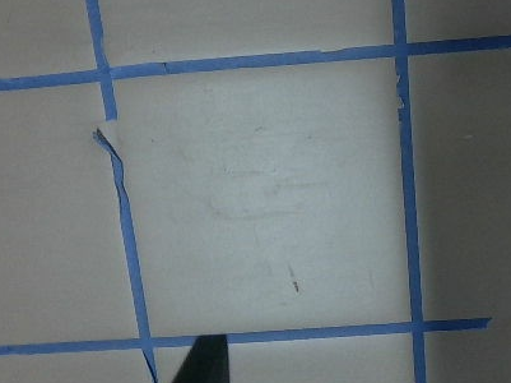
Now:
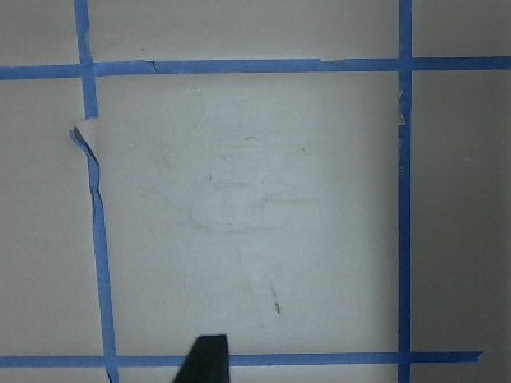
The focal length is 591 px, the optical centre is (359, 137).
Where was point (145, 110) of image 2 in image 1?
[161, 108]
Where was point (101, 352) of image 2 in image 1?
[137, 335]
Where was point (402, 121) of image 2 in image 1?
[401, 105]
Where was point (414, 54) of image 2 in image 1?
[409, 39]
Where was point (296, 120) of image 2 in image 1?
[301, 109]
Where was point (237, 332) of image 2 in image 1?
[260, 311]
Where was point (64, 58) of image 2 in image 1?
[82, 64]
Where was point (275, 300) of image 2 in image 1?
[294, 279]
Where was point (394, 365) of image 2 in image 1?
[408, 334]
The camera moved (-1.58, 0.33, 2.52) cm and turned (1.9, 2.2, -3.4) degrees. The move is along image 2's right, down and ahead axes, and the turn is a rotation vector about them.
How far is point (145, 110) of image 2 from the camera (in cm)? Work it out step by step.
Same point in image 1: (161, 108)
Lens distortion: small
Without the rotation = (161, 108) rotated by (-1.9, -2.2, 3.4) degrees = (137, 115)
Parallax in x = 137 - 145 = -8 px, too small to triangulate
Depth ≈ 45.6 cm
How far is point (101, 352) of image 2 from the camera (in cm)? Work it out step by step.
Same point in image 1: (137, 335)
Lens distortion: small
Without the rotation = (137, 335) rotated by (-1.9, -2.2, 3.4) degrees = (96, 346)
Parallax in y = 346 - 352 = -6 px, too small to triangulate
Depth ≈ 48.8 cm
